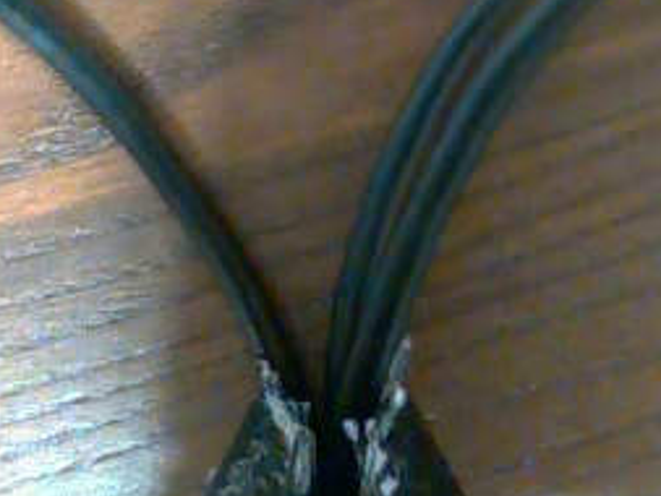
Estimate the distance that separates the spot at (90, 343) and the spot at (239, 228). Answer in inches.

Around 0.9 in

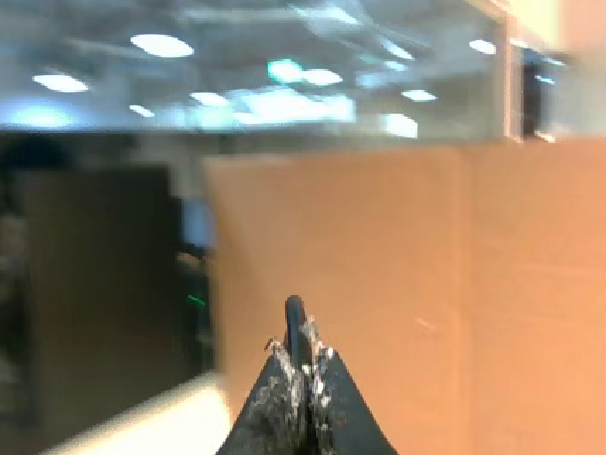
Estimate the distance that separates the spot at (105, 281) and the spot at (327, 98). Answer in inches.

Around 64.3 in

